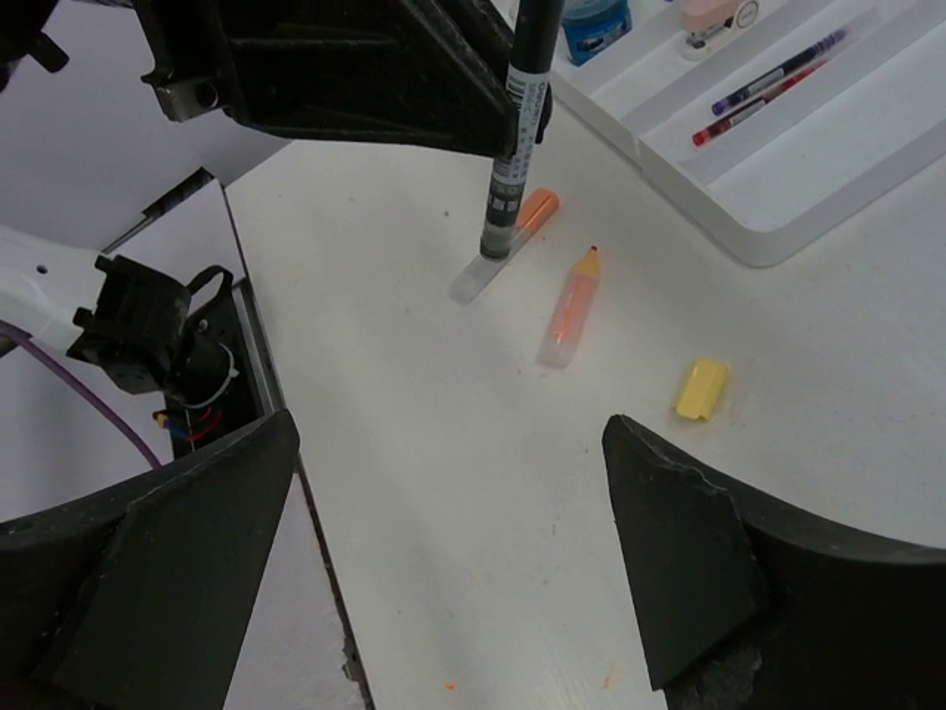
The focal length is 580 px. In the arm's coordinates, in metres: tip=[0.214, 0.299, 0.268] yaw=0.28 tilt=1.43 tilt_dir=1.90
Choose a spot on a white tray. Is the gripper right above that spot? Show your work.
White tray: pixel (862, 124)
Spot straight below the gripper: (606, 587)
Offset right in the picture ≈ 0.226 m
Offset up in the picture ≈ 0.304 m
Picture right, in the arm's axes = (cos(yaw), sin(yaw)) = (cos(0.28), sin(0.28)) = (0.961, 0.276)
Picture up, in the arm's axes = (-sin(yaw), cos(yaw)) = (-0.276, 0.961)
Move = offset right × picture right + offset up × picture up = 0.226 × (0.961, 0.276) + 0.304 × (-0.276, 0.961) = (0.133, 0.355) m
Goal = tip + move = (0.214, 0.299) + (0.133, 0.355) = (0.347, 0.654) m
Length of the move = √(0.133² + 0.355²) = 0.379 m
Lined up (within 0.02 m)? 0.379 ≥ 0.02, so no
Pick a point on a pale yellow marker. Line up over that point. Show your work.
Pale yellow marker: pixel (704, 385)
Spot straight below the gripper: (606, 587)
Offset right in the picture ≈ 0.078 m
Offset up in the picture ≈ 0.114 m
Picture right, in the arm's axes = (cos(yaw), sin(yaw)) = (cos(0.28), sin(0.28)) = (0.961, 0.276)
Picture up, in the arm's axes = (-sin(yaw), cos(yaw)) = (-0.276, 0.961)
Move = offset right × picture right + offset up × picture up = 0.078 × (0.961, 0.276) + 0.114 × (-0.276, 0.961) = (0.043, 0.131) m
Goal = tip + move = (0.214, 0.299) + (0.043, 0.131) = (0.257, 0.430) m
Length of the move = √(0.043² + 0.131²) = 0.138 m
Already lined up (within 0.02 m)? 0.138 ≥ 0.02, so no
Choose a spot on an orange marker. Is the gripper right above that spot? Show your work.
Orange marker: pixel (566, 326)
Spot straight below the gripper: (606, 587)
Offset right in the picture ≈ -0.005 m
Offset up in the picture ≈ 0.179 m
Picture right, in the arm's axes = (cos(yaw), sin(yaw)) = (cos(0.28), sin(0.28)) = (0.961, 0.276)
Picture up, in the arm's axes = (-sin(yaw), cos(yaw)) = (-0.276, 0.961)
Move = offset right × picture right + offset up × picture up = -0.005 × (0.961, 0.276) + 0.179 × (-0.276, 0.961) = (-0.054, 0.171) m
Goal = tip + move = (0.214, 0.299) + (-0.054, 0.171) = (0.160, 0.470) m
Length of the move = √((-0.054)² + 0.171²) = 0.179 m
Lined up (within 0.02 m)? 0.179 ≥ 0.02, so no
